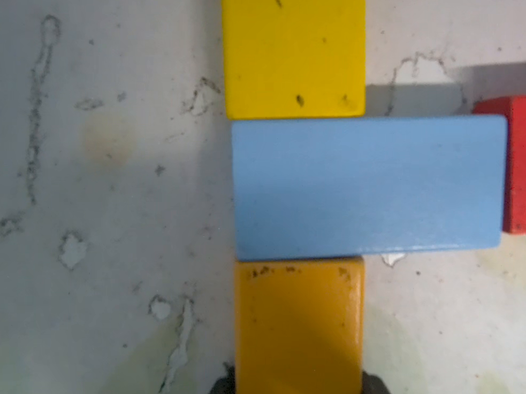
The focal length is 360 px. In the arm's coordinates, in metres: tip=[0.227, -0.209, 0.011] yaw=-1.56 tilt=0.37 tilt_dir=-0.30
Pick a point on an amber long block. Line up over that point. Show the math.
Amber long block: pixel (298, 317)
Spot straight below the gripper: (299, 373)
Gap right in the image ≈ -0.002 m
Gap up in the image ≈ 0.022 m
Image right, in the arm's axes = (cos(yaw), sin(yaw)) = (cos(-1.56), sin(-1.56)) = (0.011, -1.000)
Image up, in the arm's axes = (-sin(yaw), cos(yaw)) = (1.000, 0.011)
Move = gap right × image right + gap up × image up = -0.002 × (0.011, -1.000) + 0.022 × (1.000, 0.011) = (0.022, 0.002) m
Goal = tip + move = (0.227, -0.209) + (0.022, 0.002) = (0.249, -0.207) m
Length of the move = √(0.022² + 0.002²) = 0.022 m
Lined up before moving (within 0.02 m)? 0.022 ≥ 0.02, so no
